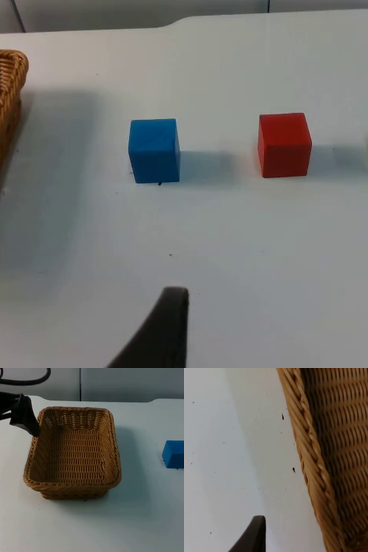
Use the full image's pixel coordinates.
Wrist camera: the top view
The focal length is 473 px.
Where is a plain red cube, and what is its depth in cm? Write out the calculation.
Pixel: (285, 145)
Edge pixels: (282, 113), (286, 177)
Span in pixels = √((286 − 282)² + (177 − 113)²) = 64 px
Physical span ≈ 7.0 cm
Distance from the camera = focal length × physical span / span in pixels = 473 × 7.0 / 64 = 51.7 cm
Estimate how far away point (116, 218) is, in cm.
49.9
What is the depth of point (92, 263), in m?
0.464
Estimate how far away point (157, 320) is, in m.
0.096
